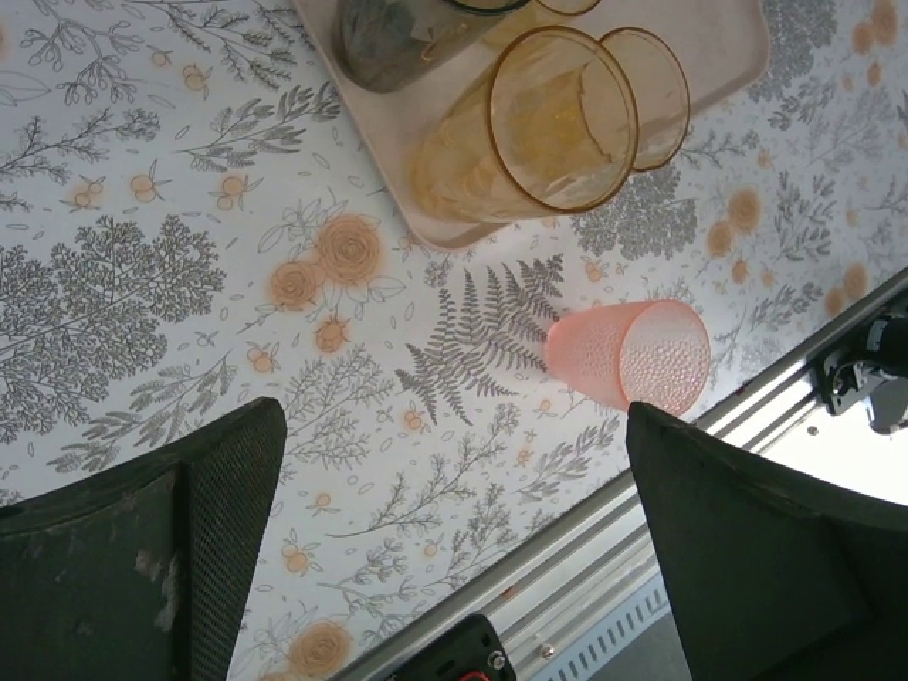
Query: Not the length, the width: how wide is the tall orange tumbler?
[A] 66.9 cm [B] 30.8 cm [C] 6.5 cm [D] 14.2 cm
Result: C
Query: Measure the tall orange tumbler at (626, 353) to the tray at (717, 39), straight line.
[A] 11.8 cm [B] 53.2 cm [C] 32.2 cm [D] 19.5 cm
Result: C
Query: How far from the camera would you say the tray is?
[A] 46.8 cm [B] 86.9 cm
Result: A
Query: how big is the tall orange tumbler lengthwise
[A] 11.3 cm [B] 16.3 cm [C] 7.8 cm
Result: A
